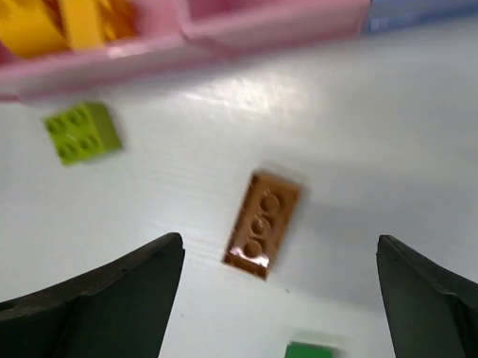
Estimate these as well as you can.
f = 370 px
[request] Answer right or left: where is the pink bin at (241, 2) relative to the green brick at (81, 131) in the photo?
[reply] Right.
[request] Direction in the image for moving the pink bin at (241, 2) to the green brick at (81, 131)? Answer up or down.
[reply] Down.
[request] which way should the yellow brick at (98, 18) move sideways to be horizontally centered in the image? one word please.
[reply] Right.
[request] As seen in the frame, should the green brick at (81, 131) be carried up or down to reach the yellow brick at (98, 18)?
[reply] Up.
